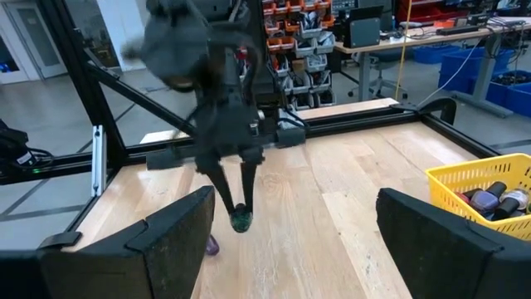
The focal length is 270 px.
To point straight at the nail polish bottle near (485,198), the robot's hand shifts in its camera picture down.
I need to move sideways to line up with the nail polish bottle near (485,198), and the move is 27.4 cm right.
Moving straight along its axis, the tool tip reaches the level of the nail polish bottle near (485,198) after 20.4 cm.
